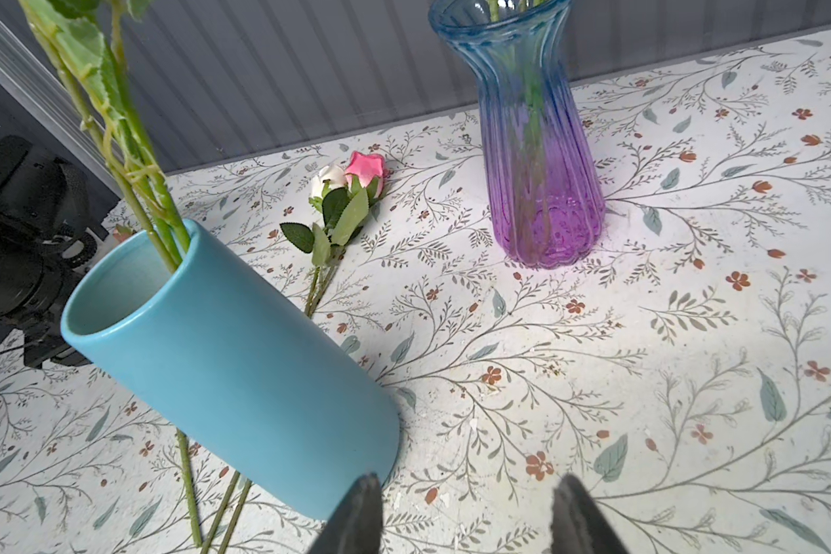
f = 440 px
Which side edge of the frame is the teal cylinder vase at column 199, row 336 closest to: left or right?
Left.
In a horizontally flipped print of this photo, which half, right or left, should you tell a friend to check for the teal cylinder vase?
Right.
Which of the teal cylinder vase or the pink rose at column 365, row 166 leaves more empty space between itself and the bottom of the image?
The pink rose.
